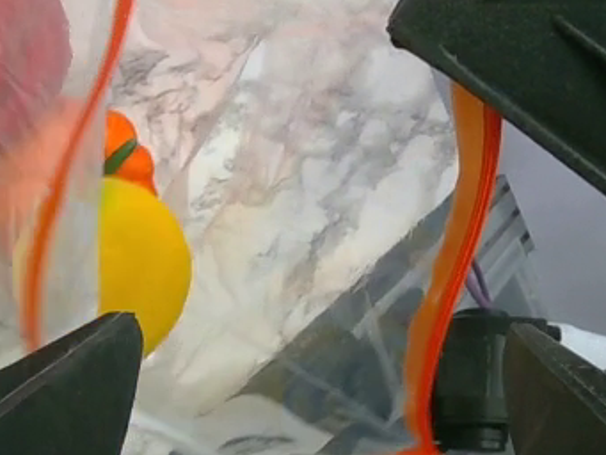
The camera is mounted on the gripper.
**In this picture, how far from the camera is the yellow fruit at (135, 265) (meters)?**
0.236 meters

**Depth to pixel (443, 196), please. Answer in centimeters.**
65.4 centimeters

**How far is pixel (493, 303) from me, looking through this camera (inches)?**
26.6 inches

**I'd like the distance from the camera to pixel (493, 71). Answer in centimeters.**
15.6 centimeters

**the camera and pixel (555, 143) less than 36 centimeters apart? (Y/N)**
Y

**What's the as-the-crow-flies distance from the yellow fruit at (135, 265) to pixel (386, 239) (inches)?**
14.5 inches

